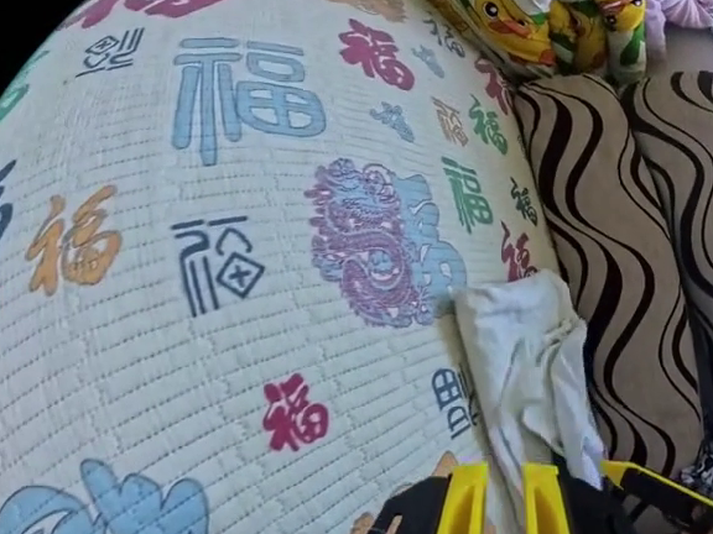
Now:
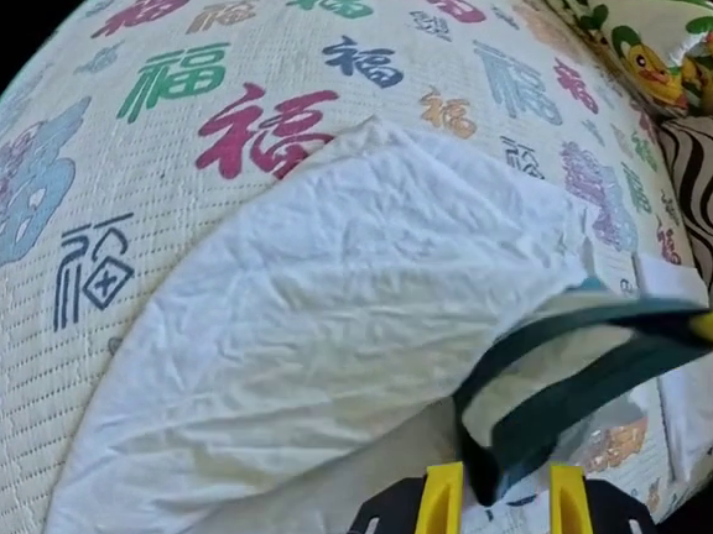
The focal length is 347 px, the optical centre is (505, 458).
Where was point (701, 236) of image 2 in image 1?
[566, 233]
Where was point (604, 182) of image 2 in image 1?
[404, 206]
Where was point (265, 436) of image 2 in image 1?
out of view
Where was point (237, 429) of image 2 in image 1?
out of view
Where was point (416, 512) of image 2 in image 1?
moved
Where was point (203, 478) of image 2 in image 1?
out of view
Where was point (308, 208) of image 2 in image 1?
out of view
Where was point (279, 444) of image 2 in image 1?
out of view
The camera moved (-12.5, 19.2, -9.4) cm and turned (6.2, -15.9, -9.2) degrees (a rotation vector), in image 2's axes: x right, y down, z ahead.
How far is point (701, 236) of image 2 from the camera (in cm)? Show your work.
In image 1: (566, 233)
Lens distortion: too large to triangulate
Depth ≈ 62.0 cm
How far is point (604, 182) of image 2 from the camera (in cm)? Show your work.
In image 1: (404, 206)
Lens distortion: too large to triangulate
Depth ≈ 40.7 cm
